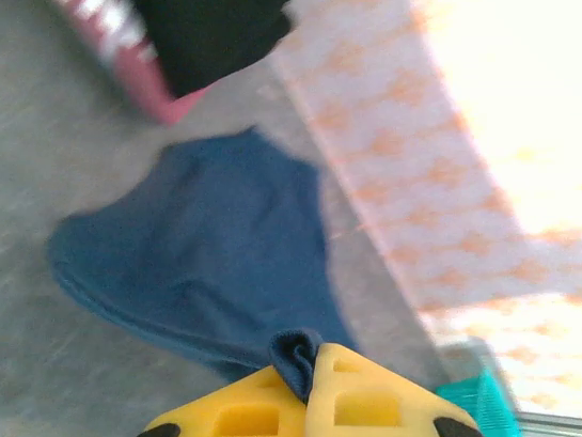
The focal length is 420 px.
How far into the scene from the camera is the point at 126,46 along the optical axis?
0.344 metres

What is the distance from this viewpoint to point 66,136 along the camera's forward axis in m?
0.374

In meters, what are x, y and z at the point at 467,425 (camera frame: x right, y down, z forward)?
(0.026, 0.030, 0.061)

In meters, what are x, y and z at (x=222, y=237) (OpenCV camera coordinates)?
(-0.077, 0.022, 0.480)

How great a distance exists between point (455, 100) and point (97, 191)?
44.3cm

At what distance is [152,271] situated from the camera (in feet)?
1.334

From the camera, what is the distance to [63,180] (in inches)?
14.40

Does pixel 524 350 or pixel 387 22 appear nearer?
pixel 387 22

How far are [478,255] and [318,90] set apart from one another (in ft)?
1.231

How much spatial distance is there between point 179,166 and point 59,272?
0.542ft

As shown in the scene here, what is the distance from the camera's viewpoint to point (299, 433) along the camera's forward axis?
63mm

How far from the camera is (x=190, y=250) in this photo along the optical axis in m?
0.442

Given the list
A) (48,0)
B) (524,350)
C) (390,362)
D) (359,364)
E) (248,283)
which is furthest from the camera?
(524,350)

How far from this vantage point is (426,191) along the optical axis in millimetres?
651

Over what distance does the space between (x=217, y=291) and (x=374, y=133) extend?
338 millimetres

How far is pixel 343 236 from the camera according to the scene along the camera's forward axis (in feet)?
2.212

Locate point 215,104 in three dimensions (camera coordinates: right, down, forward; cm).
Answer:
(-9.2, -14.0, 51.5)

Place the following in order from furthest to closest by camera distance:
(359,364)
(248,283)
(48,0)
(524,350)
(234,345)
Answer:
(524,350) → (248,283) → (234,345) → (48,0) → (359,364)

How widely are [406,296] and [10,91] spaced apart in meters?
0.692

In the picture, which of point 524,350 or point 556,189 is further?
point 524,350

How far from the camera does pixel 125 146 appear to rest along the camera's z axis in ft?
1.360

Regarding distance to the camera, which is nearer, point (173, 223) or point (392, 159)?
point (173, 223)

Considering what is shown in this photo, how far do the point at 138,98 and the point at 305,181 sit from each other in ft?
0.977
